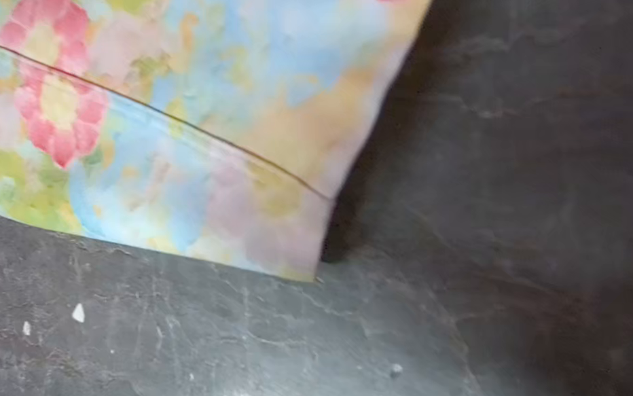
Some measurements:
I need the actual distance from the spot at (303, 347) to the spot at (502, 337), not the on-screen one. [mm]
56 millimetres
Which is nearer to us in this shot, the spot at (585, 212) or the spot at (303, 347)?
the spot at (585, 212)
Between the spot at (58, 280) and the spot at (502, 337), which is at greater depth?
the spot at (58, 280)
